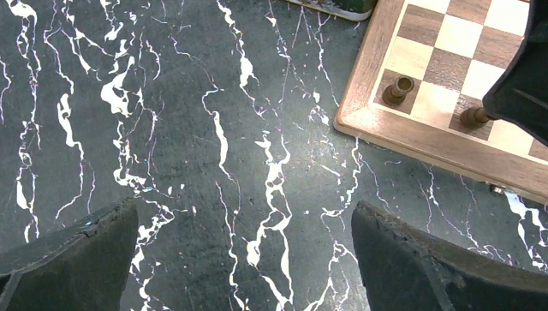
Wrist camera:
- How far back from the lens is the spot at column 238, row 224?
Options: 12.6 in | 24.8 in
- 12.6 in
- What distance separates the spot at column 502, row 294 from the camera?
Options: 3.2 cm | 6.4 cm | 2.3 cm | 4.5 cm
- 6.4 cm
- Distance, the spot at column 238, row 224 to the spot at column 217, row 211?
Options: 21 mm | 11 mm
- 21 mm
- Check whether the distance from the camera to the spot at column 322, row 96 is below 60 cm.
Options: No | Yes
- Yes
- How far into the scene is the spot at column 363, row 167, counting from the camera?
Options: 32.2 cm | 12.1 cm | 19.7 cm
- 32.2 cm
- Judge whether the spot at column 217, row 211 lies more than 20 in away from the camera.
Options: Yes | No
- No
